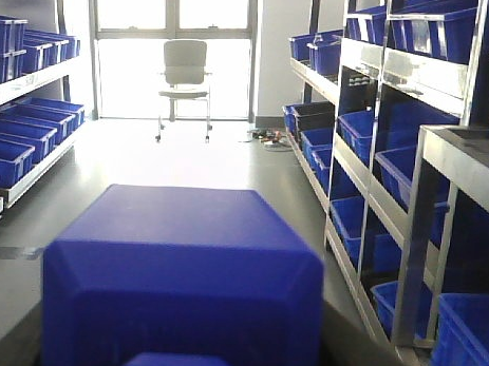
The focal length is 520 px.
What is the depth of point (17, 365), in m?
0.08
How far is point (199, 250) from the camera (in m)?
0.08
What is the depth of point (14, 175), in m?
2.76
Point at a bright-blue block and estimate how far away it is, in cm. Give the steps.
Position in the image: (190, 271)
Edge pixels: (43, 303), (320, 308)
Span in pixels = √((320 − 43)² + (308 − 303)²) = 277 px
True span ≈ 4.4 cm
Distance = focal length × true span / span in pixels = 520 × 4.4 / 277 = 8.3 cm
